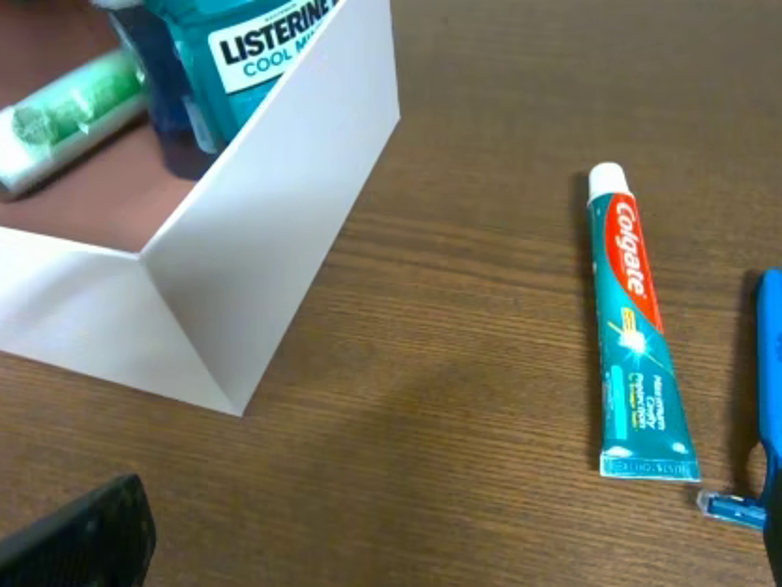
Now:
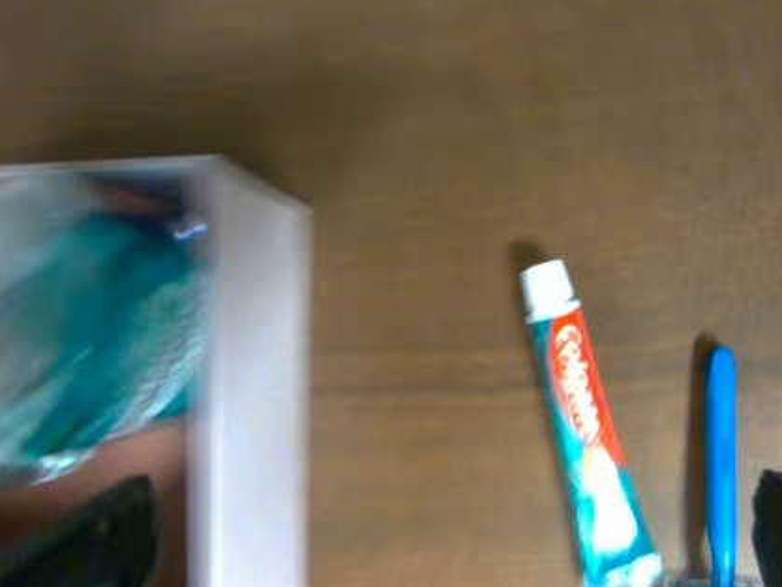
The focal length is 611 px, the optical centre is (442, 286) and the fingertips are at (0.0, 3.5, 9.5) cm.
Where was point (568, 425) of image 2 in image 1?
[612, 276]
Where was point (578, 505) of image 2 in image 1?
[610, 364]
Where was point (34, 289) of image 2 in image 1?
out of view
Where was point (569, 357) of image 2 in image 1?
[621, 226]
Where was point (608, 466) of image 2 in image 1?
[650, 329]
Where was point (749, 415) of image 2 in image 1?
out of view
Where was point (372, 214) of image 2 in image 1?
[456, 134]
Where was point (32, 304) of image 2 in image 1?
out of view
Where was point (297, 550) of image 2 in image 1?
[275, 348]
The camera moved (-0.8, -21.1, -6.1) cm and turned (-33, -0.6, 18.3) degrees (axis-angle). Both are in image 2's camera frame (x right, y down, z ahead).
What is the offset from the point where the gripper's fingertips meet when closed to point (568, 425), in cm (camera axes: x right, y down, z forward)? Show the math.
Same point in image 1: (612, 276)
Lens distortion: small
Corrected for the turn = (612, 276) rotated by (33, 0.6, -18.3) degrees = (579, -194)
Parallax in y = -194 - 425 = -619 px
Pixels from centre = -194 - 286 = -480 px
Depth = (focal length * move down - pixels from centre * move ahead) / parallax = (611 * (-21.1) - (-480) * (-6.1)) / (-619) = (-12892.1 - 2928) / (-619) = -15820.1 / (-619) = 25.6 cm
Right of the camera = (x - centre x) * depth / focal length = (568 - 442) * 25.6 / 611 = 5.3 cm
Down from the camera = (y - centre y) * depth / focal length = (425 - 286) * 25.6 / 611 = 5.8 cm
From the fingertips = (right, down, depth) - fingertips = (5.3, 5.8, 25.6) - (0.0, 3.5, 9.5) = (5.3, 2.3, 16.1) cm
Between the fingers? no
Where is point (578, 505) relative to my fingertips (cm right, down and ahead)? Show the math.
Same point in image 1: (610, 364)
Lens distortion: small
Corrected for the turn = (610, 364) rotated by (33, 0.6, -18.3) degrees = (595, -72)
Parallax in y = -72 - 505 = -577 px
Pixels from centre = -72 - 286 = -358 px
Depth = (focal length * move down - pixels from centre * move ahead) / parallax = (611 * (-21.1) - (-358) * (-6.1)) / (-577) = (-12892.1 - 2183.8) / (-577) = -15075.9 / (-577) = 26.1 cm
Right of the camera = (x - centre x) * depth / focal length = (578 - 442) * 26.1 / 611 = 5.8 cm
Down from the camera = (y - centre y) * depth / focal length = (505 - 286) * 26.1 / 611 = 9.4 cm
From the fingertips = (right, down, depth) - fingertips = (5.8, 9.4, 26.1) - (0.0, 3.5, 9.5) = (5.8, 5.9, 16.6) cm
Between the fingers? no
